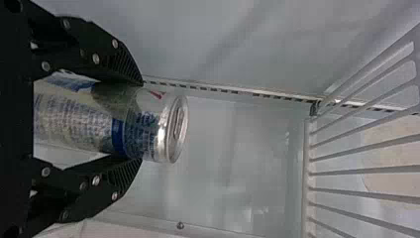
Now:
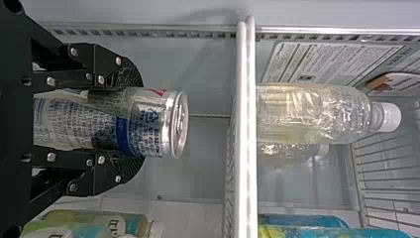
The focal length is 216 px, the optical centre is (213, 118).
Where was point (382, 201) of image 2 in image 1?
out of view
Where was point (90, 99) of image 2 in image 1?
moved
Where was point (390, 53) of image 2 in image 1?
out of view
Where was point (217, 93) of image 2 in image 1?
[337, 42]
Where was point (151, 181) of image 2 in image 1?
[168, 198]
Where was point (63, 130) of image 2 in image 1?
moved
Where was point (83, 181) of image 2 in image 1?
on the gripper
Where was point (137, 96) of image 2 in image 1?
moved
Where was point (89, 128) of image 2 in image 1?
moved
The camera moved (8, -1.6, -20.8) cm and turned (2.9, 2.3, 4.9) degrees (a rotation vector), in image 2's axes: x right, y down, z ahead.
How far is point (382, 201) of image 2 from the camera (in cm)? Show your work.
In image 1: out of view, so can't triangulate
Depth ≈ 40.3 cm
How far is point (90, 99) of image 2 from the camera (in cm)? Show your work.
In image 1: it moved, so can't triangulate
Depth ≈ 14.8 cm
